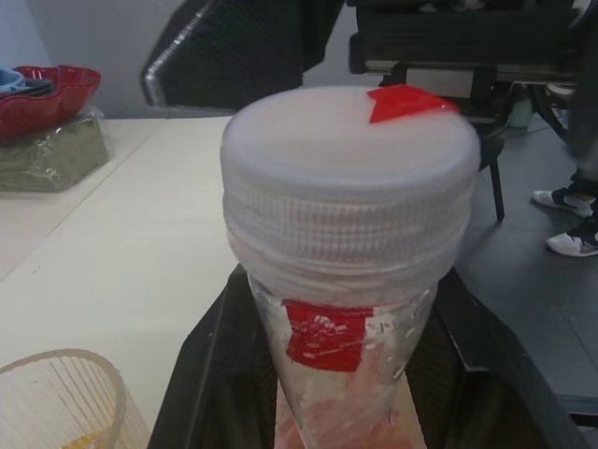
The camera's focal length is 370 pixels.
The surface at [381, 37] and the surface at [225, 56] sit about 2.3 in from each other.
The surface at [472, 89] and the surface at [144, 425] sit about 6.4 in from each other.
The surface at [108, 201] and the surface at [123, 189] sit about 1.2 in from each other.
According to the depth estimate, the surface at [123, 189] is 17.7 in from the camera.
